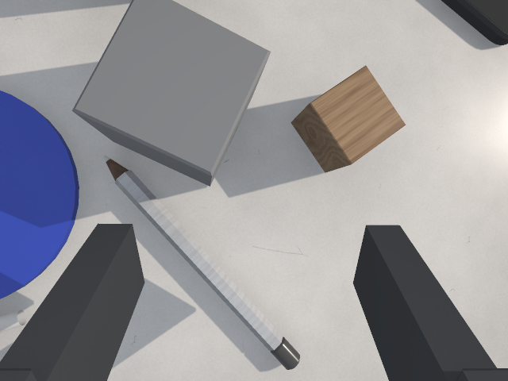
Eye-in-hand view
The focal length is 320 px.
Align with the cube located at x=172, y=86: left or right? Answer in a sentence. Measured against the claw, the cube located at x=172, y=86 lies left.
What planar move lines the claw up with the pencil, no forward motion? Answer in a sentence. The alignment correction needed for the pencil in the gripper's frame is 1.9 cm left and 2.2 cm down.
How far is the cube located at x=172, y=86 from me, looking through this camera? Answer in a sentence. In camera coordinates, the cube located at x=172, y=86 has a depth of 9.7 cm.
